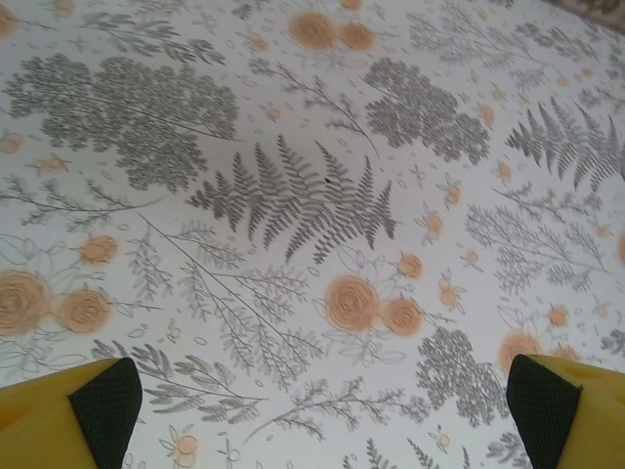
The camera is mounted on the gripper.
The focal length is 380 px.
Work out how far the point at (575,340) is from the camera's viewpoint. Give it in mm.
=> Approx. 316 millimetres.
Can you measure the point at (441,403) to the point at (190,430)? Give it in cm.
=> Approx. 17.4 centimetres.
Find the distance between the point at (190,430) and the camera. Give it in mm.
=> Approx. 233 millimetres.
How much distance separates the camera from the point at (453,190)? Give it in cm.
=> Approx. 32.6 centimetres.
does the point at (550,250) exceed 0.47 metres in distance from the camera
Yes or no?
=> No.
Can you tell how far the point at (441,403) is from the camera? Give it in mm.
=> Approx. 275 millimetres.
